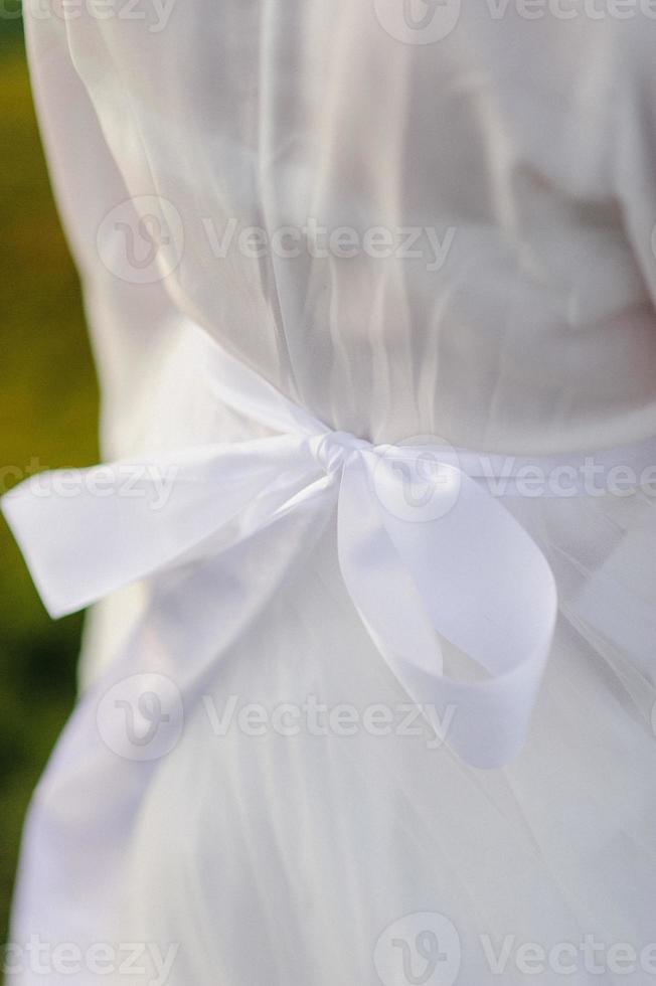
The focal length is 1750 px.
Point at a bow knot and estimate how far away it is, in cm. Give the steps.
Position in the image: (336, 449)
Edge pixels: (313, 456), (369, 442)
Apparent span = √((369 − 313)² + (456 − 442)²) = 58 px
Actual span ≈ 2.2 cm
Depth = focal length × actual span / apparent span = 1750 × 2.2 / 58 = 66.4 cm
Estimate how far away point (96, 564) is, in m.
0.718
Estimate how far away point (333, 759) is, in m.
0.663
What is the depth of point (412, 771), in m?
0.656
